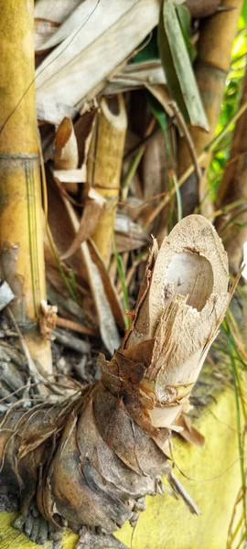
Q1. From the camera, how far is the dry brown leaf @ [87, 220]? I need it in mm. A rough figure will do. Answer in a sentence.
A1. From where the picture was taken, the dry brown leaf @ [87, 220] is about 1066 mm away.

